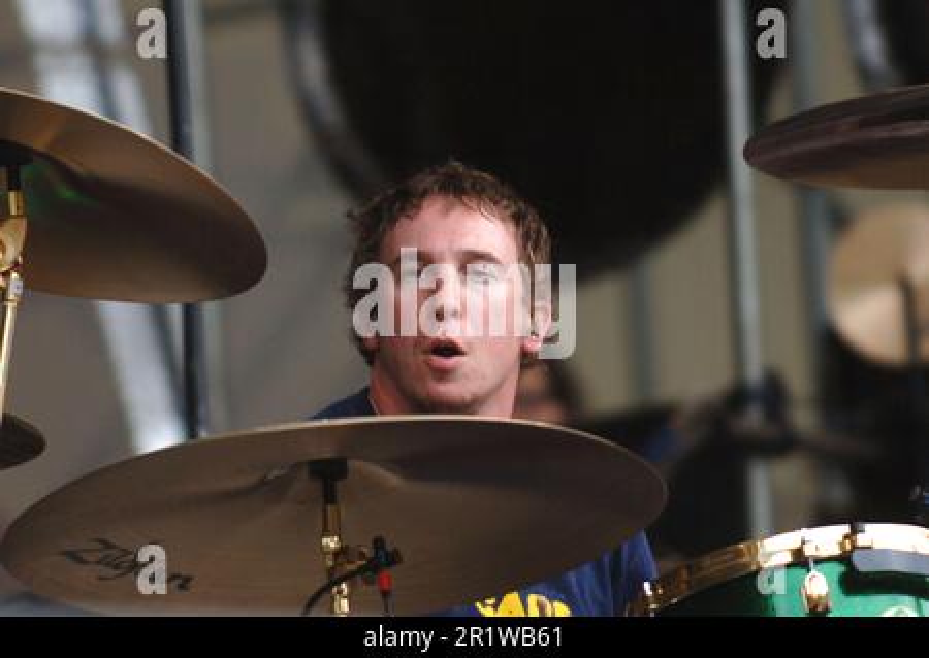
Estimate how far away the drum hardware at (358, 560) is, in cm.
422.7
